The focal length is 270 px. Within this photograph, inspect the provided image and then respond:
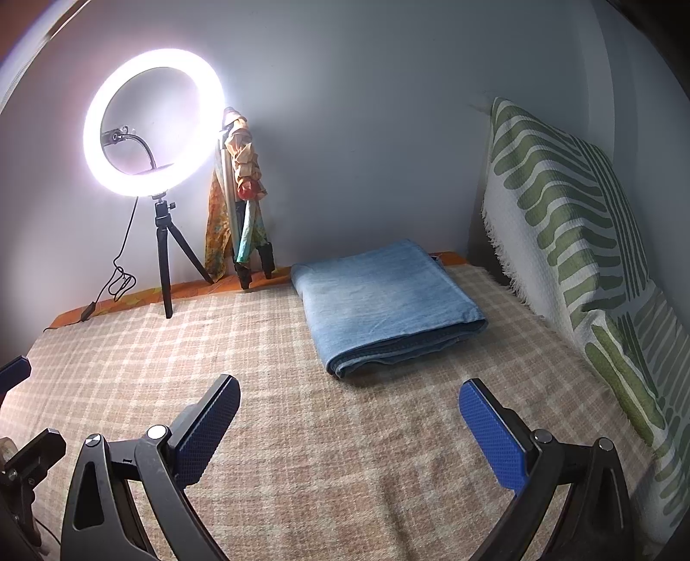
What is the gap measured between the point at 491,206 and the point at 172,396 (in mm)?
672

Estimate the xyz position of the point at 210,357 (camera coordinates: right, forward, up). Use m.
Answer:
(-0.190, 0.325, -0.082)

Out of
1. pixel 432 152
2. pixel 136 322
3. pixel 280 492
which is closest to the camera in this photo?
pixel 280 492

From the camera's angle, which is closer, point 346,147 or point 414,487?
point 414,487

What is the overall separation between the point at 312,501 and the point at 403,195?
56.0 centimetres

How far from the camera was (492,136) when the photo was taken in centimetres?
47.7

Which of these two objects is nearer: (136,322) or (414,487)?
(414,487)

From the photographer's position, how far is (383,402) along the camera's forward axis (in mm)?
273

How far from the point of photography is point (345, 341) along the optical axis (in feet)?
0.996

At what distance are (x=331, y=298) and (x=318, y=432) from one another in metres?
0.197

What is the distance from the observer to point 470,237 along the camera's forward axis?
634mm

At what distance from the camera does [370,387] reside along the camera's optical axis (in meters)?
0.291

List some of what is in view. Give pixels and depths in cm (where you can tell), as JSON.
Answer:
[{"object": "blue denim pants", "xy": [386, 304], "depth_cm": 37.2}, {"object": "green-striped cushion", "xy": [574, 242]}, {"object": "lit ring light", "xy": [153, 125]}, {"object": "checked bedspread", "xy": [302, 453], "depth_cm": 22.1}]

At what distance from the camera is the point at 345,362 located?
11.52 inches

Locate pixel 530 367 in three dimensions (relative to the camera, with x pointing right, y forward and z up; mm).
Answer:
(256, 298, -97)

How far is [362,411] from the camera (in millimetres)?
264

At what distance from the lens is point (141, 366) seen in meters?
0.298

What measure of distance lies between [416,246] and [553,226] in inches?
11.27
